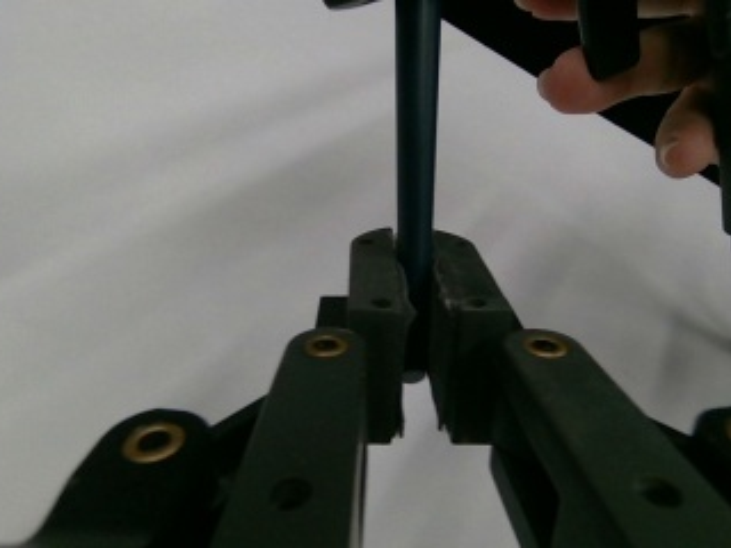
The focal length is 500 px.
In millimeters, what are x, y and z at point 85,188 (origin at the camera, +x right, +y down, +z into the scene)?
(-104, -32, 185)

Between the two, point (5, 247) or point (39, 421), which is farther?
point (5, 247)

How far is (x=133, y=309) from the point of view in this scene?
0.527ft

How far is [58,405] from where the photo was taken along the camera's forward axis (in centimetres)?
13.5

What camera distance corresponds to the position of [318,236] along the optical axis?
210 millimetres

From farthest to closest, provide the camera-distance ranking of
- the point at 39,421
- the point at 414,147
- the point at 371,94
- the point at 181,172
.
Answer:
the point at 371,94 > the point at 181,172 > the point at 39,421 > the point at 414,147

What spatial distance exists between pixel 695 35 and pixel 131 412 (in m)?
0.194

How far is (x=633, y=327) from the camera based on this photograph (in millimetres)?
240

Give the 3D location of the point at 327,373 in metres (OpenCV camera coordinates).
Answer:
(-0.005, 0.014, 0.070)

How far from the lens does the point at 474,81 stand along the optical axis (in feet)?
1.208

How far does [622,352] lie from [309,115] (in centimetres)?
19.6

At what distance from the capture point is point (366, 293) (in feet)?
0.291

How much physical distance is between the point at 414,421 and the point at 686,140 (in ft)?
0.379

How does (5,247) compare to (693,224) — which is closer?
(5,247)

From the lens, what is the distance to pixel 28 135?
0.193 metres

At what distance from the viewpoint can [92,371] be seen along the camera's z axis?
0.144m

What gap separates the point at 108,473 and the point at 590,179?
337 millimetres

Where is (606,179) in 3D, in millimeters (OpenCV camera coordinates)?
(165, -65, 335)

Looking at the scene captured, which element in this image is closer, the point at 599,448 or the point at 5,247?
the point at 599,448

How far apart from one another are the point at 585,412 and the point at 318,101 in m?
0.251

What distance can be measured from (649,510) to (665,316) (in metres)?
0.244

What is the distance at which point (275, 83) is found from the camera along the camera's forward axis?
0.906ft

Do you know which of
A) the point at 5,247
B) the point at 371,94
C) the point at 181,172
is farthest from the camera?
the point at 371,94
